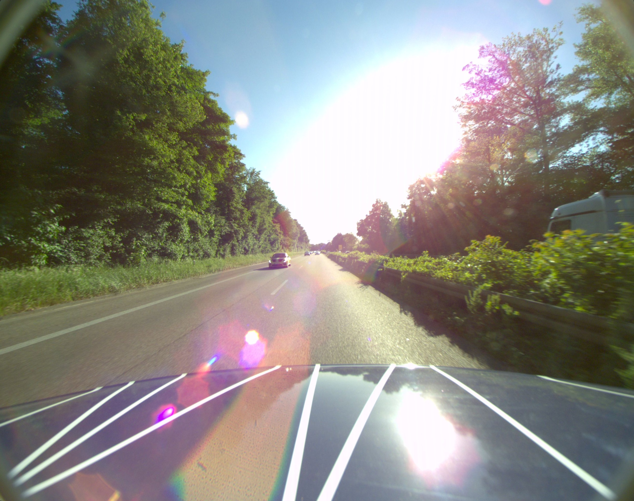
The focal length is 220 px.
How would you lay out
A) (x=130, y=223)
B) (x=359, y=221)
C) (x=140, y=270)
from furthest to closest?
(x=359, y=221) > (x=130, y=223) > (x=140, y=270)

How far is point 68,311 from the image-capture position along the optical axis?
7247 mm

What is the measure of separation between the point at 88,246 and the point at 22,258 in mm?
2676

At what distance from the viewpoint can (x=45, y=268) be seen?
1024 cm

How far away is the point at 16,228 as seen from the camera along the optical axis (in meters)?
8.67

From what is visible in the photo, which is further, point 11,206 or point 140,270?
point 140,270

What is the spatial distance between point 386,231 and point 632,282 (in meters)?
61.2

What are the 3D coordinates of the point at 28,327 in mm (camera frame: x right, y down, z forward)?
(-7290, 1859, 5594)

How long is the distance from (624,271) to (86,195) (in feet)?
68.6

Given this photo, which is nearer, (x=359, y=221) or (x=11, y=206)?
(x=11, y=206)

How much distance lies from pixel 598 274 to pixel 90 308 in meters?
12.2

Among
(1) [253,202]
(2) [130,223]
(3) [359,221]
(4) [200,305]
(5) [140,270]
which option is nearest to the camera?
(4) [200,305]

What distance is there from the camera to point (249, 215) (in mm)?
35048

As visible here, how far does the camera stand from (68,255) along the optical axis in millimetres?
10787

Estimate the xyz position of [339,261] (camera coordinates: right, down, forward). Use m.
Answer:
(2.69, 1.03, 27.74)

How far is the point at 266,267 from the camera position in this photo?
2314 cm

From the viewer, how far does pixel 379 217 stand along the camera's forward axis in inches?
2841

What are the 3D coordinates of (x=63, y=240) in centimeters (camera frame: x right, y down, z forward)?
(-1173, -58, 1025)

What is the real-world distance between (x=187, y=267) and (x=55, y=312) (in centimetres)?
860

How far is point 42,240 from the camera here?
9.37 metres

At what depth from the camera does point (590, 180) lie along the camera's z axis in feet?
68.8

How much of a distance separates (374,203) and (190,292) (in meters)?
68.2

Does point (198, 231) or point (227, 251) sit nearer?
point (198, 231)
